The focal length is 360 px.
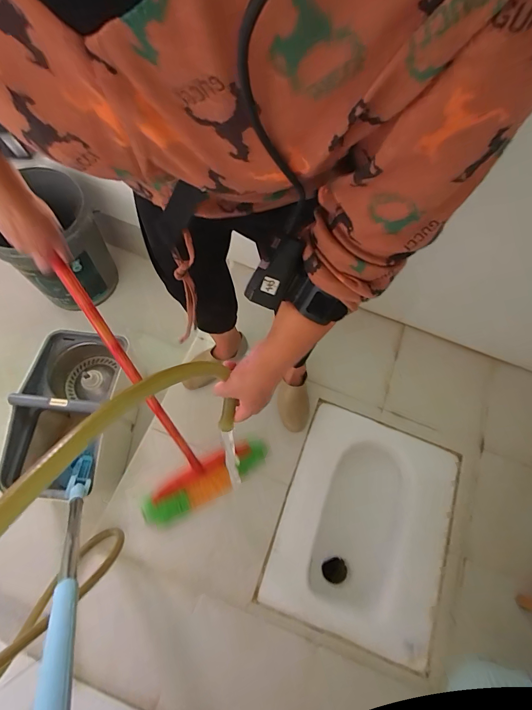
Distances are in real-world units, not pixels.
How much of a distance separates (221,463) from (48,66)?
85.1 centimetres

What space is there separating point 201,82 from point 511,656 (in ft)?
3.923

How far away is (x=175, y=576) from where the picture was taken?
823 millimetres

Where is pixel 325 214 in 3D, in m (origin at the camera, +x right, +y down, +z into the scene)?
(0.054, -0.129, 0.329)

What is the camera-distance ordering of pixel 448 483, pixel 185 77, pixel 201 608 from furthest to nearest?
pixel 448 483
pixel 201 608
pixel 185 77

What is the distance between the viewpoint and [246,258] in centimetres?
111.0

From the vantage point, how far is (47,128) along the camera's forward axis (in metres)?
0.224

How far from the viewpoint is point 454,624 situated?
2.776ft

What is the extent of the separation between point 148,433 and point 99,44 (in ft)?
2.902

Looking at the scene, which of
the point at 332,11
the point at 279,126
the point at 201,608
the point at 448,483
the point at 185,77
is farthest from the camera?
the point at 448,483

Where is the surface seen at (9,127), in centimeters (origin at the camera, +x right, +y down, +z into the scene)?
(-16.6, -14.7, 23.2)

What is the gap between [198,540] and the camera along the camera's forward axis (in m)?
0.851

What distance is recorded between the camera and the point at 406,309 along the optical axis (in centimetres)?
112.7

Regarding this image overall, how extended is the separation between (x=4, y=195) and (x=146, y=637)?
87.7 centimetres

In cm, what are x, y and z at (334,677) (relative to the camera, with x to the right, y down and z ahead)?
(15.0, 69.9, 77.6)

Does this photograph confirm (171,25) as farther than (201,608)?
No

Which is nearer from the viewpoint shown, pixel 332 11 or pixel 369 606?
pixel 332 11

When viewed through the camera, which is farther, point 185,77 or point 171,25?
point 185,77

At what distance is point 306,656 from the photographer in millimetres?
792

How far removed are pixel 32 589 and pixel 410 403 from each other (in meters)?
1.145

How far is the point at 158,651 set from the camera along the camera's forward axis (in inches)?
30.11

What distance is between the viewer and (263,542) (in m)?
0.880

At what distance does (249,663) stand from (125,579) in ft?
1.073
